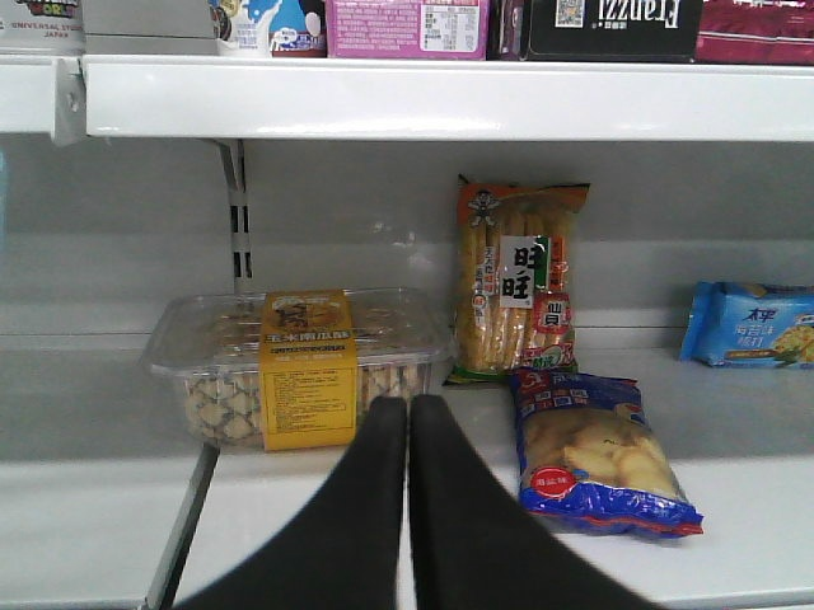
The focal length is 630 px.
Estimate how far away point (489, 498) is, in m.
0.082
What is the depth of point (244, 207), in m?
0.645
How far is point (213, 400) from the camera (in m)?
0.488
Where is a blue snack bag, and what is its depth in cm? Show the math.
Position in the image: (744, 324)
Edge pixels: (747, 367), (748, 284)
Size in pixels = √((748 - 747)² + (367 - 284)²) = 83 px
True size ≈ 9.0 cm
Distance = focal length × true size / size in pixels = 630 × 9.0 / 83 = 68.3 cm
